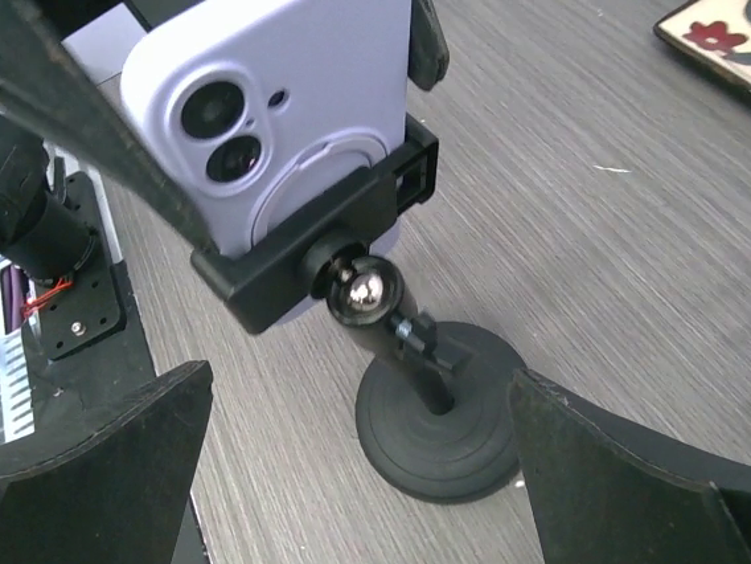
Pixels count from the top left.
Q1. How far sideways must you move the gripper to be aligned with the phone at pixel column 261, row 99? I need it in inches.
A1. 0.9 in left

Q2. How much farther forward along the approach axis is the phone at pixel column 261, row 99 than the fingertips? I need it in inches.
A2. 1.3 in

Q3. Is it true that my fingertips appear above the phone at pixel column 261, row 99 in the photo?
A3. no

